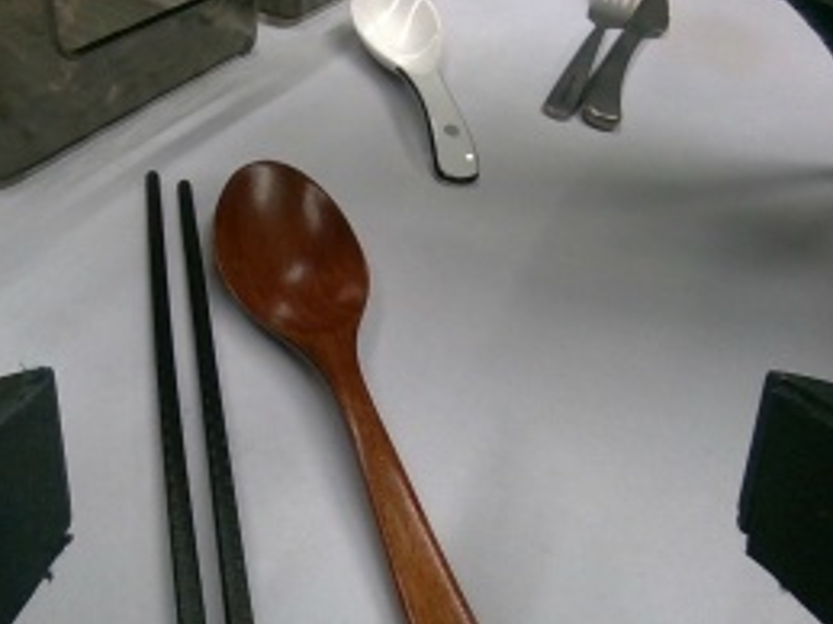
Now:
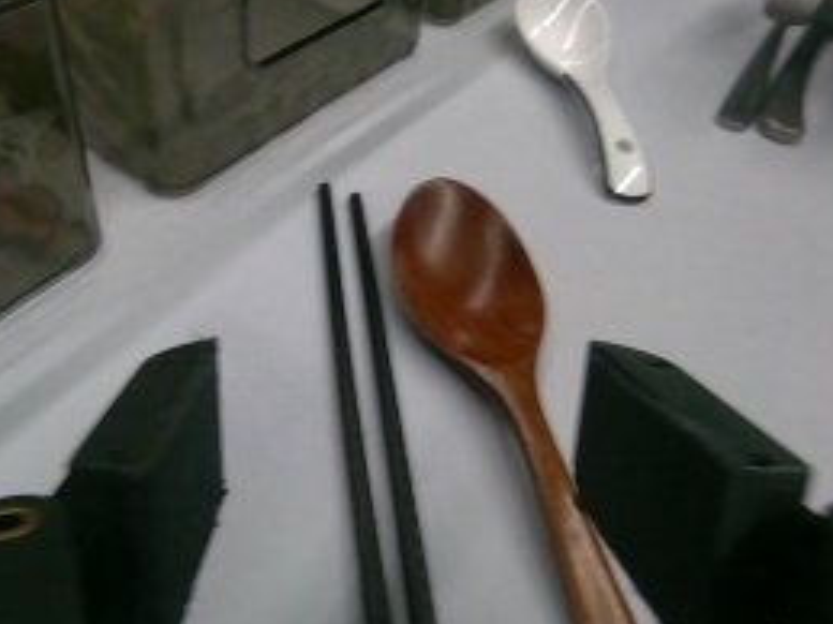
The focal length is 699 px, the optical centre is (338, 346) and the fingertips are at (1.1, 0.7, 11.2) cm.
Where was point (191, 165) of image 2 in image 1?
[9, 158]
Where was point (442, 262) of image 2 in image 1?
[264, 239]
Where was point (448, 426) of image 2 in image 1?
[272, 398]
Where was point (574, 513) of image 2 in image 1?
[390, 468]
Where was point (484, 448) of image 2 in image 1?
[307, 418]
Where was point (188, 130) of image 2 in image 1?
[1, 121]
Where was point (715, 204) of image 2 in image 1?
[539, 184]
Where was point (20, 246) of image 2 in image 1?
out of view
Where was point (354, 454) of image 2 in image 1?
[170, 432]
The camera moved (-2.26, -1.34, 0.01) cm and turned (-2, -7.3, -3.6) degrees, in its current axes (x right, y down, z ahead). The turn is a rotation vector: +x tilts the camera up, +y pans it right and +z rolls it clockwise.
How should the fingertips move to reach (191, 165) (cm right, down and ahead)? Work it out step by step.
Same point in image 1: (9, 158)
Lens distortion: small
Without the rotation = (9, 158) rotated by (2, 7.3, 3.6) degrees = (122, 125)
Shift in x = 122 - 191 = -69 px
Pixels from centre = 122 - 338 = -216 px
Depth = (focal length * move right - pixels from centre * move ahead) / shift = (699 * (-2.26) - (-216) * 0.01) / (-69) = (-1579.74 - (-2.16)) / (-69) = -1577.58 / (-69) = 22.9 cm
Right of the camera = (x - centre x) * depth / focal length = (191 - 338) * 22.9 / 699 = -4.8 cm
Down from the camera = (y - centre y) * depth / focal length = (165 - 346) * 22.9 / 699 = -5.9 cm
From the fingertips = (right, down, depth) - fingertips = (-4.8, -5.9, 22.9) - (1.1, 0.7, 11.2) = (-5.9, -6.6, 11.7) cm
If I closed now, would that point be between the fingertips? no
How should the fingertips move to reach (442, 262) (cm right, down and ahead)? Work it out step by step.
Same point in image 1: (264, 239)
Lens distortion: small
Without the rotation = (264, 239) rotated by (2, 7.3, 3.6) degrees = (361, 213)
Shift in x = 361 - 442 = -81 px
Pixels from centre = 361 - 338 = 23 px
Depth = (focal length * move right - pixels from centre * move ahead) / shift = (699 * (-2.26) - 23 * 0.01) / (-81) = (-1579.74 - 0.23) / (-81) = -1579.97 / (-81) = 19.5 cm
Right of the camera = (x - centre x) * depth / focal length = (442 - 338) * 19.5 / 699 = 2.9 cm
Down from the camera = (y - centre y) * depth / focal length = (262 - 346) * 19.5 / 699 = -2.3 cm
From the fingertips = (right, down, depth) - fingertips = (2.9, -2.3, 19.5) - (1.1, 0.7, 11.2) = (1.8, -3.0, 8.3) cm
If I closed now, would that point be between the fingertips? no
